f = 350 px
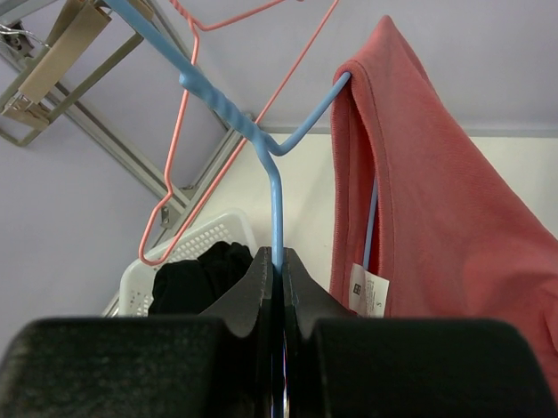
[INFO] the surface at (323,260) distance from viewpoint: 602 millimeters
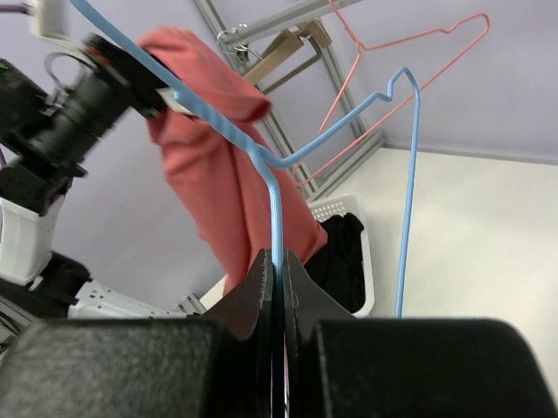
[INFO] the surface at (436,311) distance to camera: 592 millimeters
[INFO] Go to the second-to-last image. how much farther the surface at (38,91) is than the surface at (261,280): 392 millimeters
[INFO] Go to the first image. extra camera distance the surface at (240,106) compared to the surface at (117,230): 182 millimeters
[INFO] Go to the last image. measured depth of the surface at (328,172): 1057 millimeters
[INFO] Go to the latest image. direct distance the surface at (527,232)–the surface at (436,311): 224 millimeters
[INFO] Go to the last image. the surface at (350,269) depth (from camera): 639 millimeters
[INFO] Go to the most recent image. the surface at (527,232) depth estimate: 620 millimeters
